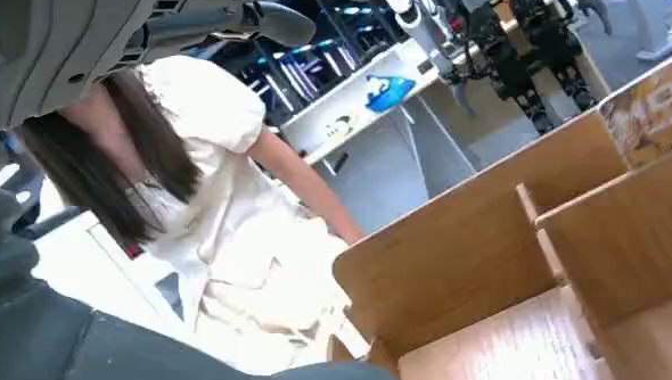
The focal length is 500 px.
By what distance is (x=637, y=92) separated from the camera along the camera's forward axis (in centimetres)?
13.6

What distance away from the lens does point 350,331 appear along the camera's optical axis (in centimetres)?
22.9

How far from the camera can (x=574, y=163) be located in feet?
0.601

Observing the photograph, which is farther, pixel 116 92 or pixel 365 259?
pixel 116 92

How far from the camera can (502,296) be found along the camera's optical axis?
213mm

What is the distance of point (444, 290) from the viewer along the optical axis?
217mm

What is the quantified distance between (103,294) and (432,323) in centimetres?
38.5

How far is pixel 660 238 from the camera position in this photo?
0.162m

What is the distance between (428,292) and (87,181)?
755 millimetres

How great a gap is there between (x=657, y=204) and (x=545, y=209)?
4.2 centimetres

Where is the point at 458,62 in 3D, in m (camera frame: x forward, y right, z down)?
(2.262, 0.573, -0.598)

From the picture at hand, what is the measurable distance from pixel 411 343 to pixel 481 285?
45 millimetres

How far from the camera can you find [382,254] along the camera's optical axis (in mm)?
215

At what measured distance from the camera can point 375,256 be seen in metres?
0.216

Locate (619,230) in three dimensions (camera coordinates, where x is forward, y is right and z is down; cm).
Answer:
(16.3, 9.6, 1.4)

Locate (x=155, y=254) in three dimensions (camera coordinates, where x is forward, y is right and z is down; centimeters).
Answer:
(94.8, -33.7, 12.0)

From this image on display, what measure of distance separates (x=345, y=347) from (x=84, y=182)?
738mm

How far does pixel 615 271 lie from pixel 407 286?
0.084 m

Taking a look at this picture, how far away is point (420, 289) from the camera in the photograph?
0.719ft
